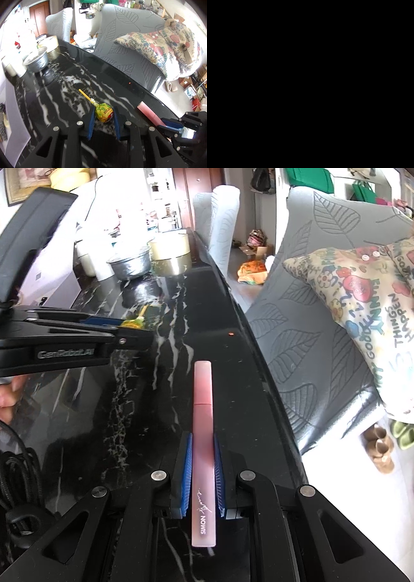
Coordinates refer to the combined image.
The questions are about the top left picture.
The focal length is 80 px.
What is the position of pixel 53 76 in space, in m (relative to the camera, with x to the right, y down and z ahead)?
(-0.135, -0.030, 0.186)

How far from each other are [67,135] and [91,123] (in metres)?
0.030

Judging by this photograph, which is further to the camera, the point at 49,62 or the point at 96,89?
the point at 49,62

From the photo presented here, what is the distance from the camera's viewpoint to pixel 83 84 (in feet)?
0.577

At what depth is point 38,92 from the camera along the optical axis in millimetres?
155

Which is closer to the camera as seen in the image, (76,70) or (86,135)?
(86,135)

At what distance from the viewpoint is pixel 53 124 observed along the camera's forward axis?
0.393 ft

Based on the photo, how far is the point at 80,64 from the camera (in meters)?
0.215

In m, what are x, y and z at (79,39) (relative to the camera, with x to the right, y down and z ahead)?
(-0.529, -1.077, 1.503)

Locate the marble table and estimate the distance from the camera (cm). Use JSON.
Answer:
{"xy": [72, 83], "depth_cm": 17.7}

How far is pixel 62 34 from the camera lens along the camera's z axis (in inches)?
13.74

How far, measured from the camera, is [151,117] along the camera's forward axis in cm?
12.6

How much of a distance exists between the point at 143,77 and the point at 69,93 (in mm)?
288

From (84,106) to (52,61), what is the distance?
8.01 inches

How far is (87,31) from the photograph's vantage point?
5.321 feet

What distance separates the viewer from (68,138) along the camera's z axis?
0.177 ft

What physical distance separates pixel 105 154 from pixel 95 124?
0.060 m

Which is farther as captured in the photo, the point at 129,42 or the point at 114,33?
the point at 114,33
